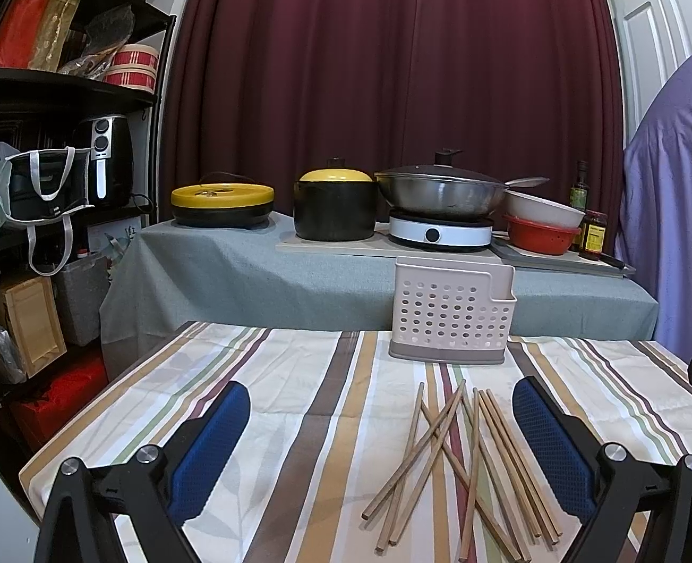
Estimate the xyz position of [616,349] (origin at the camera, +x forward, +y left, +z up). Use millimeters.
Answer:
(460, -523, -129)

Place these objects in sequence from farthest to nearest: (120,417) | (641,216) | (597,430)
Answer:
(641,216)
(120,417)
(597,430)

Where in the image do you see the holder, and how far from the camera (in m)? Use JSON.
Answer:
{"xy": [449, 313], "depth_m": 0.444}

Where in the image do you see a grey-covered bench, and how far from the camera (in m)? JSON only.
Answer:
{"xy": [324, 276], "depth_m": 0.651}

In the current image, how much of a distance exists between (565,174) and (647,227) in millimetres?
385

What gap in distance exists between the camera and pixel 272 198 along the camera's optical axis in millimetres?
862

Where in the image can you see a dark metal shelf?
(74, 85)

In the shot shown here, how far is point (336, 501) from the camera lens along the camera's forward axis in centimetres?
23.2

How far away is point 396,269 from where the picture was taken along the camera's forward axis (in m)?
0.45

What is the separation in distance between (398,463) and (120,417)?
0.33 metres

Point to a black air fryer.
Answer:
(107, 158)

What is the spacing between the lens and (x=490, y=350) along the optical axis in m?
0.45

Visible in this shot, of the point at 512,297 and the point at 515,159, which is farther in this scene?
the point at 515,159

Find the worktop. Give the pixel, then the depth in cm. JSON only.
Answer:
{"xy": [280, 414], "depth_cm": 34.3}

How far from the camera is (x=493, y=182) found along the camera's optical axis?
60.3 centimetres

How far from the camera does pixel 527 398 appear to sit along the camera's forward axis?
96 millimetres

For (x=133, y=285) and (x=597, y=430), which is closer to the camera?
(x=597, y=430)

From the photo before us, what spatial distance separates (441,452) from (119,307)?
2.717ft

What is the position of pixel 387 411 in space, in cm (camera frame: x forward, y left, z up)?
(35.6, -4.6, -15.1)

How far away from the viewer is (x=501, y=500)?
214 millimetres

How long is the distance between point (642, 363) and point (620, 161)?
29.57 inches

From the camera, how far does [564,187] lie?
95.6 centimetres
